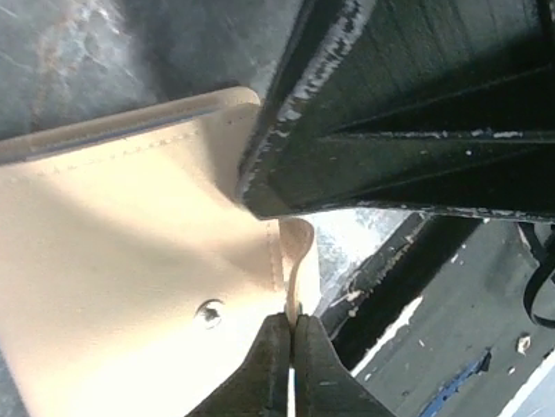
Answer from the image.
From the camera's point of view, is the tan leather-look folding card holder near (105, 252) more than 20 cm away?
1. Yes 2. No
2

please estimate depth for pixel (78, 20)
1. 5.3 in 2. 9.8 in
1

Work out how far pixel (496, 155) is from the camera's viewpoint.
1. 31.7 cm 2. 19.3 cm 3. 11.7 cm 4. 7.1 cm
3

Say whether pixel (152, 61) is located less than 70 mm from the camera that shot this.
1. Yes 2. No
2

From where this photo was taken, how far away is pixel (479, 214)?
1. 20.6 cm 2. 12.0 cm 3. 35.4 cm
2

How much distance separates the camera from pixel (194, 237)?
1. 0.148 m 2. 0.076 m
1

